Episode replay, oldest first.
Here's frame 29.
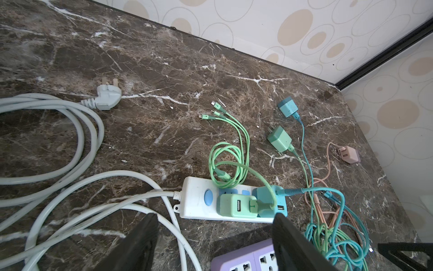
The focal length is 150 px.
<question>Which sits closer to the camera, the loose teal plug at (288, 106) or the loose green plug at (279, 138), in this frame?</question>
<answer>loose green plug</answer>
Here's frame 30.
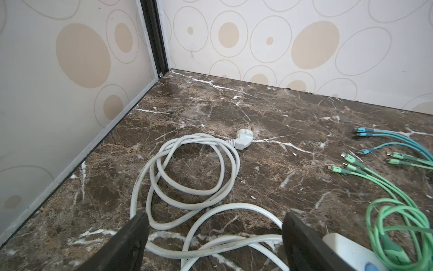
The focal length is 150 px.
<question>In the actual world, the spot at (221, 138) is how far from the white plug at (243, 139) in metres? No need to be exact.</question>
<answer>0.05</answer>
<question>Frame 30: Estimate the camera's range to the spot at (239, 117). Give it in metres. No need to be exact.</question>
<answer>0.35</answer>
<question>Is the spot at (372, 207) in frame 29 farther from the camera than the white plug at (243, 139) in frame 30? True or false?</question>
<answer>True.</answer>
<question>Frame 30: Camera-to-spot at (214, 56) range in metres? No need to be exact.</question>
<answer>0.46</answer>
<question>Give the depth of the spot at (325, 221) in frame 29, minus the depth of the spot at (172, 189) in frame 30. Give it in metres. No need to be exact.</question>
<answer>0.11</answer>
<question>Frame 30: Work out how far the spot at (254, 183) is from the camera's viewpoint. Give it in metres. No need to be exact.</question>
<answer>0.25</answer>
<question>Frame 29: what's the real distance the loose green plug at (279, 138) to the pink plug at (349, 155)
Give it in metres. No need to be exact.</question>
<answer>0.27</answer>
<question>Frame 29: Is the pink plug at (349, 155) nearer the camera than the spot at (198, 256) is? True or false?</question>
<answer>False.</answer>
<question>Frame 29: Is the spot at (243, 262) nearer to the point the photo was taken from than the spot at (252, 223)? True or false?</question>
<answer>True.</answer>
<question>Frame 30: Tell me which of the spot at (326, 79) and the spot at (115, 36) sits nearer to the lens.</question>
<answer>spot at (115, 36)</answer>
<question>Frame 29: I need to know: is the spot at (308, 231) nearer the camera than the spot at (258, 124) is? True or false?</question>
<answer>True.</answer>
